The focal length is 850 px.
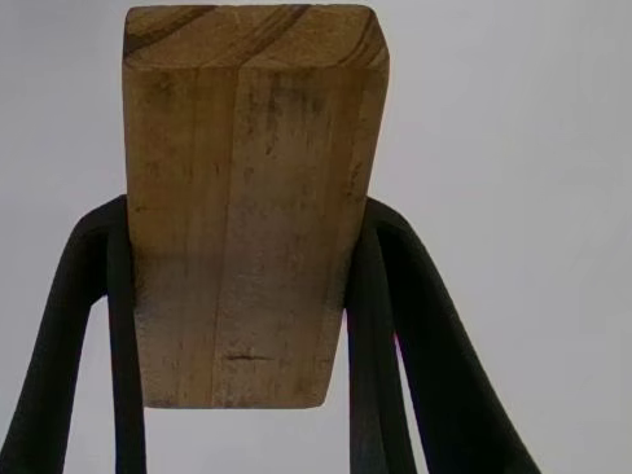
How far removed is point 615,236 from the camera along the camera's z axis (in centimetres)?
46.1

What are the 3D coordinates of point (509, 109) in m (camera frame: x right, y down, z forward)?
(0.085, -0.058, 0.419)

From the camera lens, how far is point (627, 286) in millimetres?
473

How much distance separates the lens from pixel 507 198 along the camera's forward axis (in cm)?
43.3

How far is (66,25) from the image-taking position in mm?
307

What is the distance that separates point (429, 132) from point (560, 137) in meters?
0.065

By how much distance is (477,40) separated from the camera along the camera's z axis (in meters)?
0.407

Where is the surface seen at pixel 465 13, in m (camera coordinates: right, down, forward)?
(0.064, -0.099, 0.402)

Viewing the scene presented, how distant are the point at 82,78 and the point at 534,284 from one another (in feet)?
0.828

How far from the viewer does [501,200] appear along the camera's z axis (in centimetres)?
43.2

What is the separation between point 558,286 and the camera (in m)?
0.460

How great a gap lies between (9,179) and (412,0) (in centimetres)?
19.4

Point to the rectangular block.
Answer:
(248, 203)

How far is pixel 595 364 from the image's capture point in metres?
0.480
